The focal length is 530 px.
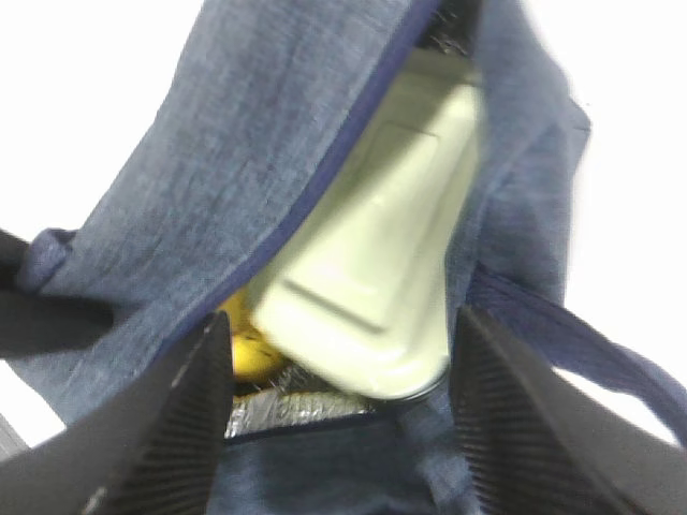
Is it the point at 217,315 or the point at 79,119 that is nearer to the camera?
the point at 217,315

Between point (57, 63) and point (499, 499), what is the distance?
403 mm

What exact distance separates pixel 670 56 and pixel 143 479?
30.6 cm

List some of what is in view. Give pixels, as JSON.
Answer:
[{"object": "pear", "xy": [245, 341]}, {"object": "lunch box", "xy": [370, 263]}]

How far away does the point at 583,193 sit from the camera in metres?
0.28

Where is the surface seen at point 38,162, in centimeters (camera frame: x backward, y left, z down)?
(-37.6, 21.8, -5.4)

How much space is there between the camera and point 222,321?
0.367 ft

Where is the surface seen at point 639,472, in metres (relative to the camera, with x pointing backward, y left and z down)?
(-0.062, -0.034, 0.028)

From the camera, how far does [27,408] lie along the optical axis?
0.38m

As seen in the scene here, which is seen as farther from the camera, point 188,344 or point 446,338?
point 446,338

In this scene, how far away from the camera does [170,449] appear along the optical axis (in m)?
0.08

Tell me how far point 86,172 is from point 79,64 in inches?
3.00

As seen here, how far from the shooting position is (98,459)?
66 mm

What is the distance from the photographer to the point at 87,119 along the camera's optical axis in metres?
0.36

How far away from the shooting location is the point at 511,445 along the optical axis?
0.279 feet

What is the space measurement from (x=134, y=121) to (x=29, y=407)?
214 millimetres

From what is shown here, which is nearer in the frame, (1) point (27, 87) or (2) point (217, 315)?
(2) point (217, 315)

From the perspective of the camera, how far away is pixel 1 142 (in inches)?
15.19
